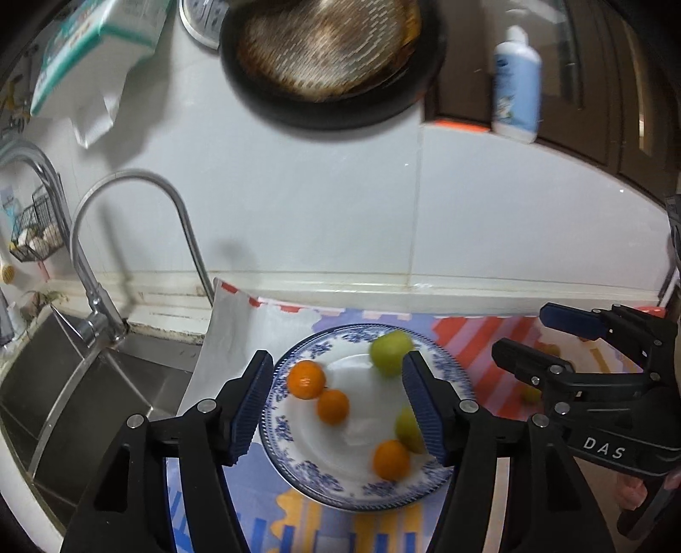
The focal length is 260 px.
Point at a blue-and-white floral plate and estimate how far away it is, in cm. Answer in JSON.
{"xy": [324, 461], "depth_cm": 19.5}
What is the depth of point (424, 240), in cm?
29.8
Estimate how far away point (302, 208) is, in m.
0.291
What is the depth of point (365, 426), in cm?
22.6
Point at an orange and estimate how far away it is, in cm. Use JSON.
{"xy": [306, 381], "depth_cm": 23.9}
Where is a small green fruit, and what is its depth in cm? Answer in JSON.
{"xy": [388, 348], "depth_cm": 25.4}
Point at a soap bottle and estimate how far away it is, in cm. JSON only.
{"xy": [509, 102], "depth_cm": 19.1}
